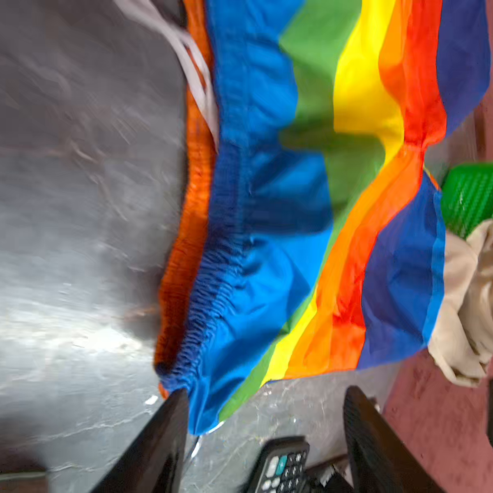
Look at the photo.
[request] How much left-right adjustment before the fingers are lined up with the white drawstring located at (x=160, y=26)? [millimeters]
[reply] Roughly 58mm left for the white drawstring located at (x=160, y=26).
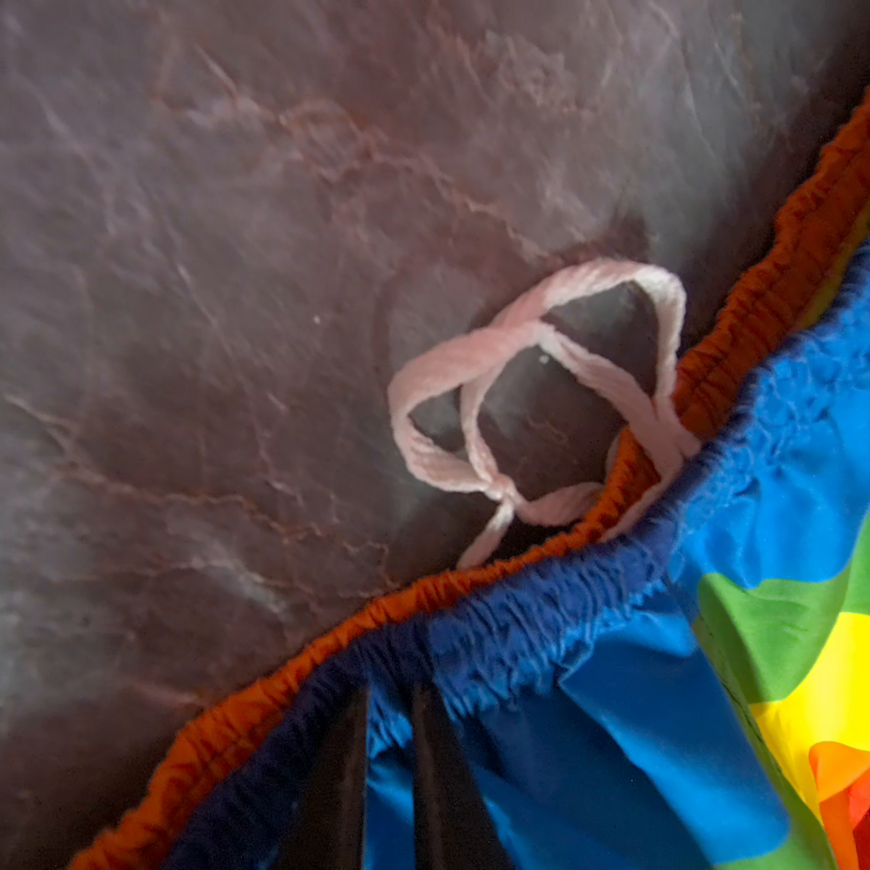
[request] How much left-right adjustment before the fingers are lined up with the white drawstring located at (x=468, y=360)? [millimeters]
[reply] Roughly 16mm right for the white drawstring located at (x=468, y=360).
